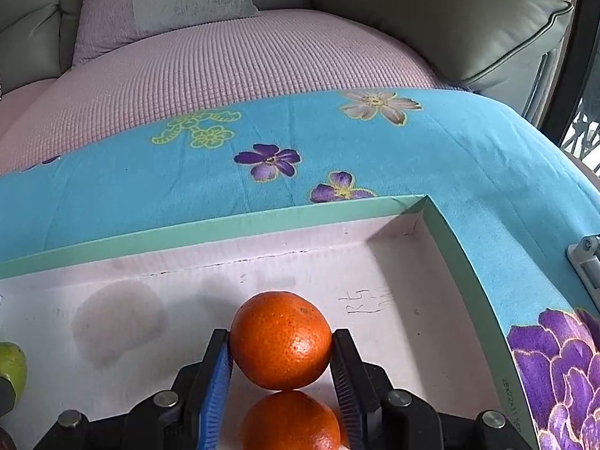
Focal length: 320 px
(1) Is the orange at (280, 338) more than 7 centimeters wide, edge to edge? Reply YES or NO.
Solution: NO
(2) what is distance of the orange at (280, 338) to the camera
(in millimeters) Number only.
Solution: 105
